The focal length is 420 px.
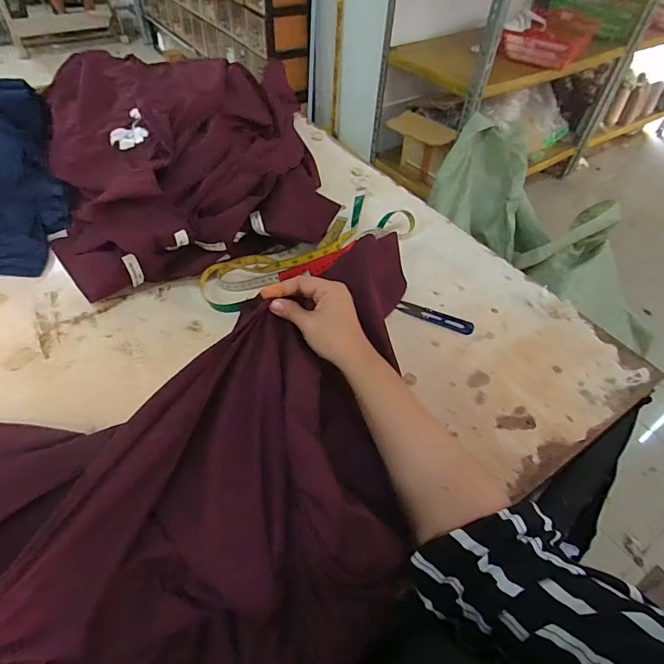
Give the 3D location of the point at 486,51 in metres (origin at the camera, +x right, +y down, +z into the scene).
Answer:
(0.485, -0.877, 1.331)

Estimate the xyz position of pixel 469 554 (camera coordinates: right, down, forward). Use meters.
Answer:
(0.106, 0.172, 0.328)

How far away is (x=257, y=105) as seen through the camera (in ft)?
2.560

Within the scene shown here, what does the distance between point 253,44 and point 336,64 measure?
1.371 ft

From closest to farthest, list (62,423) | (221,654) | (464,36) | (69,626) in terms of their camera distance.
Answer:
1. (69,626)
2. (221,654)
3. (62,423)
4. (464,36)

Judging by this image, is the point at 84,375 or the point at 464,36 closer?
the point at 84,375

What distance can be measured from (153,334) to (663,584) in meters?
1.280

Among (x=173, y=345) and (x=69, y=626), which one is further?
(x=173, y=345)

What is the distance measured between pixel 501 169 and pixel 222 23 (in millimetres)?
1975

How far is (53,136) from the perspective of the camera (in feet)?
2.328

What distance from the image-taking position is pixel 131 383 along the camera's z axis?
50.7 cm

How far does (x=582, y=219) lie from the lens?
103.8 centimetres

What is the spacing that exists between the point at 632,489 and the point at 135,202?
4.520ft

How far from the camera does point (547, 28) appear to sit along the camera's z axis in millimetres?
1844

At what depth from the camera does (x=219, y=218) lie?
55.2cm

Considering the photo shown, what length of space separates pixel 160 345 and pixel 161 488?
24.5 centimetres

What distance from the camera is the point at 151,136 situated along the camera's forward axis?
61.9cm

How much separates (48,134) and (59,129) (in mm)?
29

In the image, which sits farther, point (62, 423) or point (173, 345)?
point (173, 345)

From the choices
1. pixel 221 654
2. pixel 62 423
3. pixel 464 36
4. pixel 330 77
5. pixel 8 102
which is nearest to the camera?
pixel 221 654

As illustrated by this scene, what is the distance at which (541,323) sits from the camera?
0.573 m

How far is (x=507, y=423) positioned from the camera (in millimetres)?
476

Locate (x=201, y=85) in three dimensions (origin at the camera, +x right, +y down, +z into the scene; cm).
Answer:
(-23.5, -44.3, 76.2)
